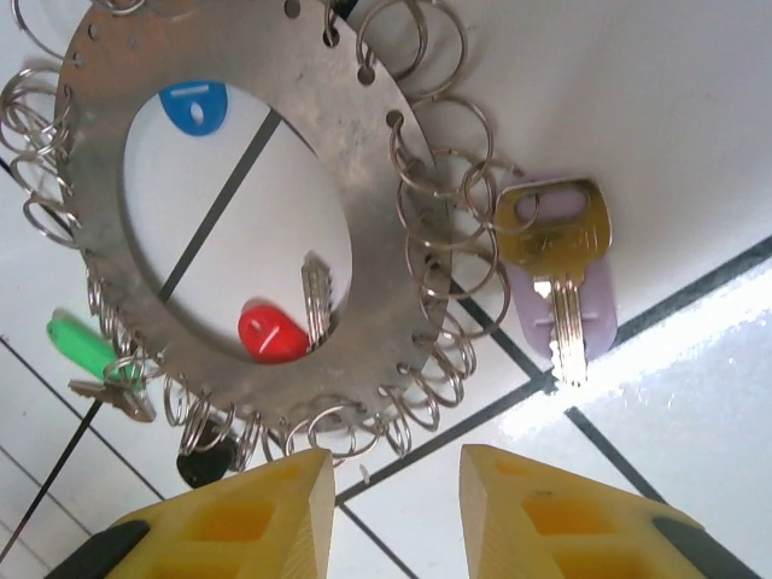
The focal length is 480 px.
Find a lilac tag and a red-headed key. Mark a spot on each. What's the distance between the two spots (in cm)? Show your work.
Lilac tag: pixel (600, 315), depth ≈ 11.3 cm
Red-headed key: pixel (268, 334), depth ≈ 15.6 cm
Difference in the image plane ≈ 9.0 cm
Depth difference = 15.6 - 11.3 = 4.3 cm
Straight-line distance = √(difference in the image plane² + depth difference²) = √(9.0² + 4.3²) = 10.0 cm
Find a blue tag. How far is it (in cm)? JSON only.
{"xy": [194, 106], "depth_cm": 13.2}
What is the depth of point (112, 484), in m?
0.250
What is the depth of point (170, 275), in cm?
16.5
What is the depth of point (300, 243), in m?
0.138
